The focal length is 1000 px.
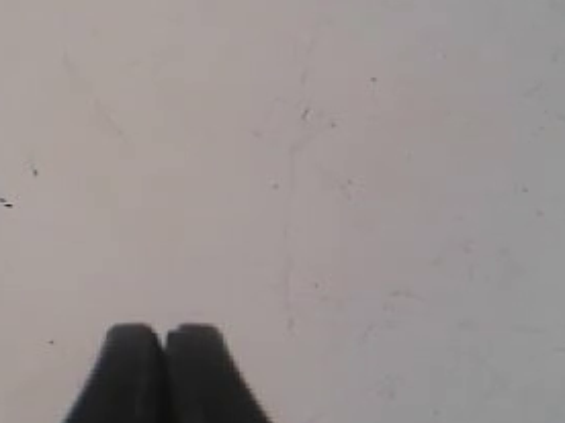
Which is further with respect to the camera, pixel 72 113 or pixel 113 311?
pixel 72 113

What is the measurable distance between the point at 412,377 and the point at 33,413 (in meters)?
0.098

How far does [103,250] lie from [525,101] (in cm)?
15.3

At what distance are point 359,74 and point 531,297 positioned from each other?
10.7 cm

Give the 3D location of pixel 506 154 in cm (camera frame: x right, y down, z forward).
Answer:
(7.0, -1.9, 33.4)

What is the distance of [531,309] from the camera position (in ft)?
0.951

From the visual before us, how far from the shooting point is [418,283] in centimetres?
29.4

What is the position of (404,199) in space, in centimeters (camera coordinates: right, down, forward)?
(3.7, -0.4, 31.8)

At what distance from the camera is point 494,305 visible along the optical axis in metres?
0.290

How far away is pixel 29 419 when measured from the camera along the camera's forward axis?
256mm

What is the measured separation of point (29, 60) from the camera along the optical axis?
36.4cm

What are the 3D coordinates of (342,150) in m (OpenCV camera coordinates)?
(0.019, -0.020, 0.333)

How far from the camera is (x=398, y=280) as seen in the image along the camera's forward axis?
0.295 meters

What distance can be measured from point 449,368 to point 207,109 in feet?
0.408

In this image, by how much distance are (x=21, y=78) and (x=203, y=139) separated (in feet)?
0.249

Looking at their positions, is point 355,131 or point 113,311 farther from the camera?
point 355,131

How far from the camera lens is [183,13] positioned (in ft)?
1.268

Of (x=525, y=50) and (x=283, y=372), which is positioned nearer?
(x=283, y=372)

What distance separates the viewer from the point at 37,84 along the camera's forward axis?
353mm

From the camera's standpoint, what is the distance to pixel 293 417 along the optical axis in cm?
26.1

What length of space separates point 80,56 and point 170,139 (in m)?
0.060
